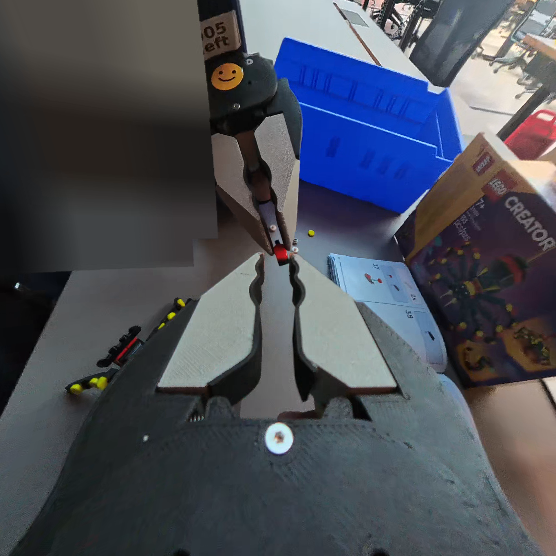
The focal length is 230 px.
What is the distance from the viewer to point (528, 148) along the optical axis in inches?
79.44

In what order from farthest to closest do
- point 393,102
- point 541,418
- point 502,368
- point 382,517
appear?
1. point 393,102
2. point 541,418
3. point 502,368
4. point 382,517

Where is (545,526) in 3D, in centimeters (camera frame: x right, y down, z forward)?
(21.0, 19.5, 18.3)

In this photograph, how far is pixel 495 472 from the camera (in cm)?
19.7

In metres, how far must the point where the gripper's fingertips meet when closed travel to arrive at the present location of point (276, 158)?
0.072

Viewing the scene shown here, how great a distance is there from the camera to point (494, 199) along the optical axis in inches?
7.72

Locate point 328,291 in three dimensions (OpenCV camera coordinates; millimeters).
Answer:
(22, 6, 101)

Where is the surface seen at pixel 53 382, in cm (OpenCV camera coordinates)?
(-17.3, 8.1, 18.0)

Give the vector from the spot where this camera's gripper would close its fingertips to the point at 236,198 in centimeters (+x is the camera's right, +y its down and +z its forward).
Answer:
(-2.9, -4.2, 1.1)

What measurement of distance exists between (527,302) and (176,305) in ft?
0.918

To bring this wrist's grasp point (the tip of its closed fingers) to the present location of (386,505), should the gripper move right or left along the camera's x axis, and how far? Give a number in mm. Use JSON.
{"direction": "right", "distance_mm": 19}

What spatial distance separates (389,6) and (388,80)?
469.7 centimetres

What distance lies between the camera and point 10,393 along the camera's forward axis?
0.197 meters

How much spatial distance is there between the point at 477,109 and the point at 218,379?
4.215 metres

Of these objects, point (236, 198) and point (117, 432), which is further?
point (236, 198)

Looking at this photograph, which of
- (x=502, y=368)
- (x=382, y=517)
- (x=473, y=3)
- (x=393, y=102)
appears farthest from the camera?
(x=473, y=3)

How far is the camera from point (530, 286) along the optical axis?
0.173 metres

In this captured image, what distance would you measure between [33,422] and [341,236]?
13.26 inches

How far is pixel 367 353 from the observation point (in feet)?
0.242

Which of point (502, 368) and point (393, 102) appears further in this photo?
point (393, 102)

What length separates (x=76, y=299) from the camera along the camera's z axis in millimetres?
216

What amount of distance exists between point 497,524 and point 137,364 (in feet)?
0.287

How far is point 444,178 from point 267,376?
270mm

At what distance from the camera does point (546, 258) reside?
163mm

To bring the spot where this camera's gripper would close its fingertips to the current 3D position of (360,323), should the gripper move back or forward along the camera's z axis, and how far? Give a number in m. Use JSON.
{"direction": "back", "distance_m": 0.068}

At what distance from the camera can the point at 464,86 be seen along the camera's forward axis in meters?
3.148

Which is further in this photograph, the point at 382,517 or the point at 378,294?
the point at 378,294
